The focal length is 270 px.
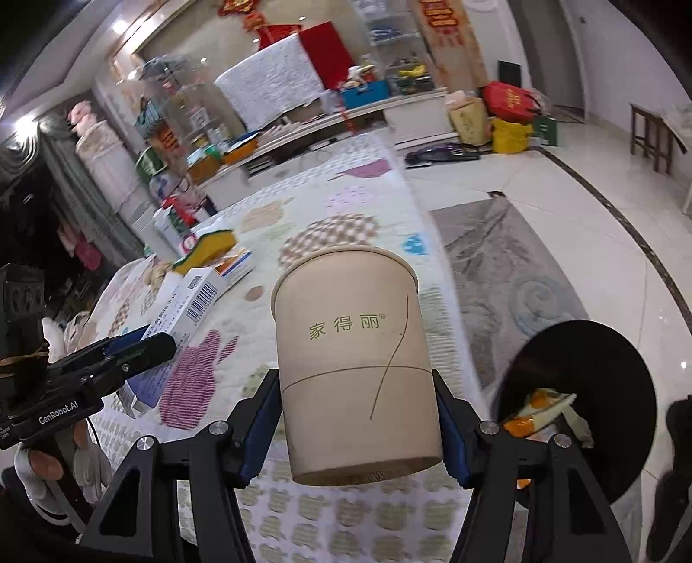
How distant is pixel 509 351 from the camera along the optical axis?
61.8 centimetres

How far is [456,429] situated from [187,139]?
2604 mm

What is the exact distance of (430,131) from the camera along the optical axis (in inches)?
55.08

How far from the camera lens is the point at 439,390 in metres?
0.096

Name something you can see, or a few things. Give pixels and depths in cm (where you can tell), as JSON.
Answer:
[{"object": "paper cup", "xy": [353, 364], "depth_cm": 8.4}, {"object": "black bin", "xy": [606, 368]}]

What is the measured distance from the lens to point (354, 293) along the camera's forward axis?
0.097 meters

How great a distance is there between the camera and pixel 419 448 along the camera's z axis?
0.073 metres

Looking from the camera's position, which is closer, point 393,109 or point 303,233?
point 303,233

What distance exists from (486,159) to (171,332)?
1.819 m

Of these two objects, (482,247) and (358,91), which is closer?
(482,247)

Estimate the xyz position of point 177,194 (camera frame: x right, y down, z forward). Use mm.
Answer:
(-1565, -1043, 1931)

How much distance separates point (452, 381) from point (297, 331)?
11.3 cm

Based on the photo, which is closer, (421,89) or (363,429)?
(363,429)

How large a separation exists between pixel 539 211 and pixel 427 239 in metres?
1.062

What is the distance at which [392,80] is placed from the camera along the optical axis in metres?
1.189

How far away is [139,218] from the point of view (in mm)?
425

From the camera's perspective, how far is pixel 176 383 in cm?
25.5

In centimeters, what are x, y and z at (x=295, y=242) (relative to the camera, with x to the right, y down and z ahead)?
(-7.1, -8.8, 34.4)
